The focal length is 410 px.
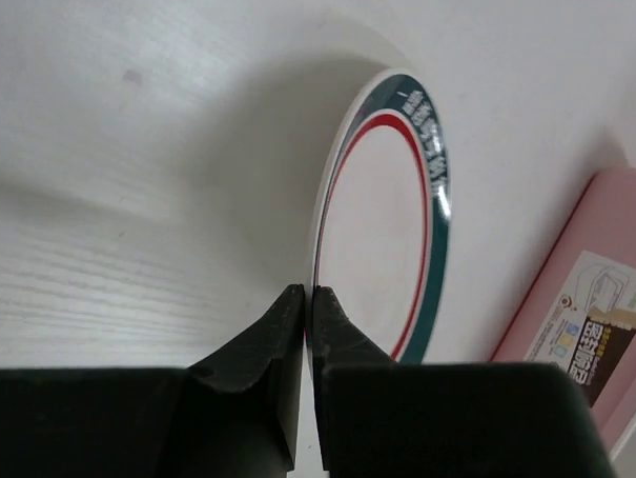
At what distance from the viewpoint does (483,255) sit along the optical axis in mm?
365

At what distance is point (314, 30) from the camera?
0.169 m

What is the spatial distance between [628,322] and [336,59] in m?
0.413

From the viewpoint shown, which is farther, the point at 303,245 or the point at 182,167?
the point at 303,245

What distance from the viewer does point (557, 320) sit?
452mm

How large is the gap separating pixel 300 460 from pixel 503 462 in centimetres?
32.2

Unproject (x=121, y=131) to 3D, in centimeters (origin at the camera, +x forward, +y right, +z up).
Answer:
(13.9, -6.6, 3.6)

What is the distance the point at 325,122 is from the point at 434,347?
0.874ft

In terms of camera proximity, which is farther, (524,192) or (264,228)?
(524,192)

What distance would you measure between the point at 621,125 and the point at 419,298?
1.243 ft

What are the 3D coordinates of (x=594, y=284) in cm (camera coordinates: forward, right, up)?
(43.4, 29.8, -4.9)

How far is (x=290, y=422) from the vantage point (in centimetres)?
9.8

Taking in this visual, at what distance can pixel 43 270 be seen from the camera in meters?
0.141

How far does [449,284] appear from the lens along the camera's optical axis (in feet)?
1.133

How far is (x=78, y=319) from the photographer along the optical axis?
0.510 ft

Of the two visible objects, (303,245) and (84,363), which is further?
(303,245)

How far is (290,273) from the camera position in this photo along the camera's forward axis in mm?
215

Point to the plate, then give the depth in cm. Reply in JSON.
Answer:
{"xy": [389, 223], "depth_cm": 22.4}
